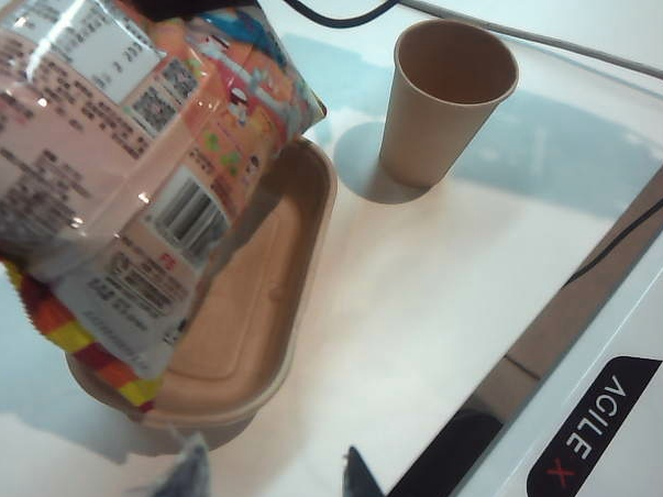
1. Given the gripper's current pointing direction, how far ahead of the fingertips is the box at (272, 319)? Measure in centimeters. Tell me briefly.
Estimated 18.5cm.
2. Is the box at (272, 319) leftward or rightward of the gripper? Tell me briefly.
The box at (272, 319)? left.
3. Work out whether, in its camera frame, the gripper shifts up or down to point straight at the bag at (107, 165). Answer in a sentence.
That's a move up.
